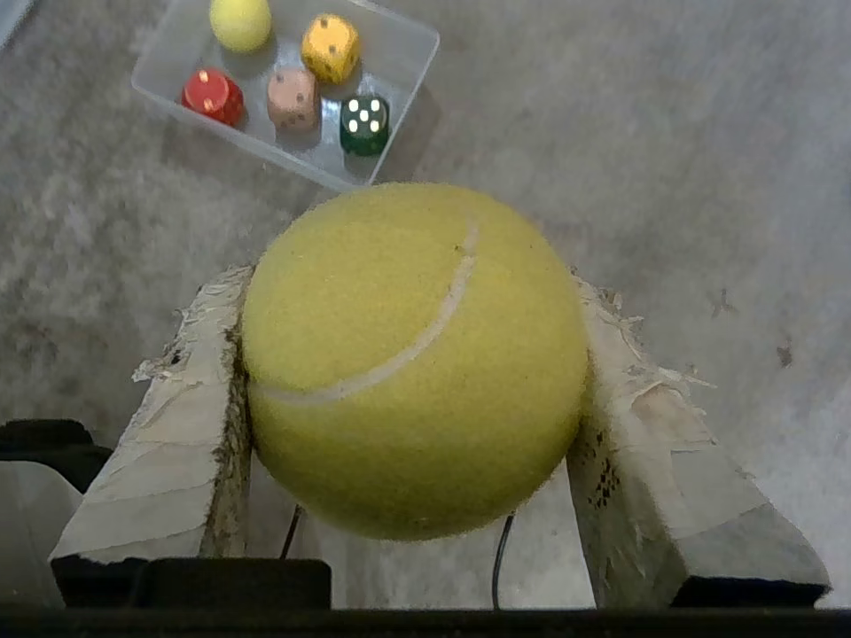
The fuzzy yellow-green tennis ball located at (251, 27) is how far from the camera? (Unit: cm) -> 59.7 centimetres.
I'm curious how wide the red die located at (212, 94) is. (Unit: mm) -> 62 millimetres.
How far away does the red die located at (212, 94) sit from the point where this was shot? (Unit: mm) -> 590 millimetres.
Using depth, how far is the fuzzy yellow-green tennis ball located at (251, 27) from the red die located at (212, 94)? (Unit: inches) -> 3.3 inches.
